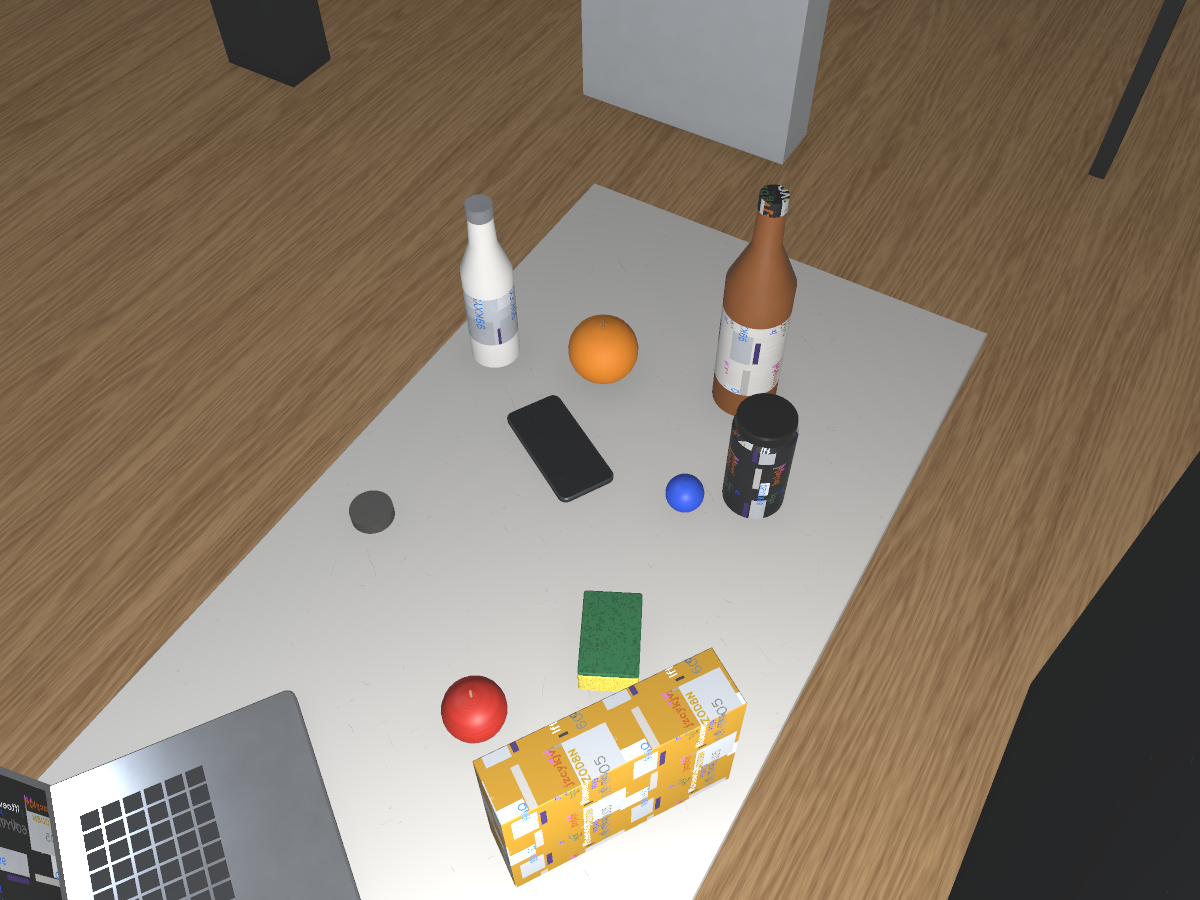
Looking at the bottle seen at 756,308 and the surface at 969,700, the one further back is the surface at 969,700.
The segment joining the bottle seen at 756,308 and the ball seen at 684,493 has a length of 21.1 cm.
The distance between the lens and the ball seen at 684,493 is 115.2 cm.
The vector from the surface at 962,251 to the surface at 742,341 has a length of 154.3 cm.
